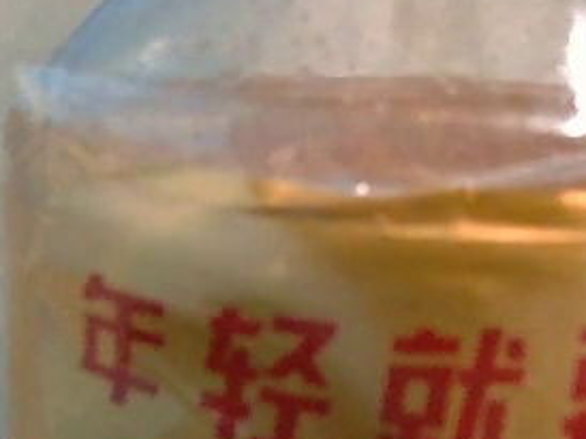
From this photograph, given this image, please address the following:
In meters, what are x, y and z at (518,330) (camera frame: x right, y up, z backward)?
(0.013, -0.006, -0.048)

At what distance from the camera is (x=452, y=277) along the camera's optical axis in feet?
0.156

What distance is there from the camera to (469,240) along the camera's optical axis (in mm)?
47

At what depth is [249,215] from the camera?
5.0 cm

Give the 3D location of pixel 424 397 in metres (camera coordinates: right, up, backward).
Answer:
(0.008, -0.010, -0.049)

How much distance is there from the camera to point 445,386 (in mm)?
49

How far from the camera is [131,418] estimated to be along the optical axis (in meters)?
0.056

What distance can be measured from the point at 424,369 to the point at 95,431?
0.022 metres

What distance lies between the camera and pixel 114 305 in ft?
0.177

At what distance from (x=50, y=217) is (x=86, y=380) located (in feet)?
0.035

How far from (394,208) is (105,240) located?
18 millimetres

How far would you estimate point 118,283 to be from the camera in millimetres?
53

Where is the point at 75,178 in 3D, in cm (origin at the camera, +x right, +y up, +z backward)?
(-1.4, 0.3, -5.5)

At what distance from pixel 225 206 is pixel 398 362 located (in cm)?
1.4

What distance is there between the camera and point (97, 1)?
51.6 centimetres

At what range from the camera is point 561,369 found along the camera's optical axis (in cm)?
4.8

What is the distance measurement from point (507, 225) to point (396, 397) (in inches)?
0.47
